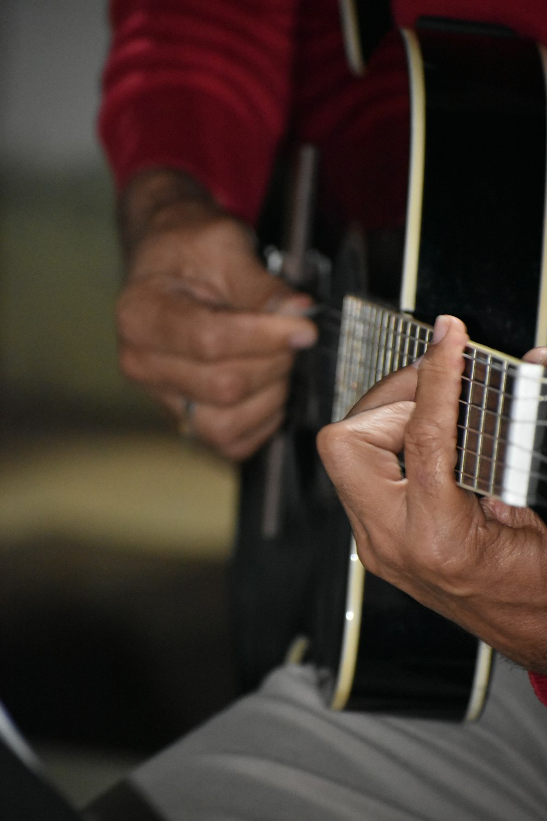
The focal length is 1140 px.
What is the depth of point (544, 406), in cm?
38.2
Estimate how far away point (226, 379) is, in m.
0.579
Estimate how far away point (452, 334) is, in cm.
37.1
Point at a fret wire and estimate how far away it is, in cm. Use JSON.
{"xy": [483, 418], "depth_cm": 38.9}
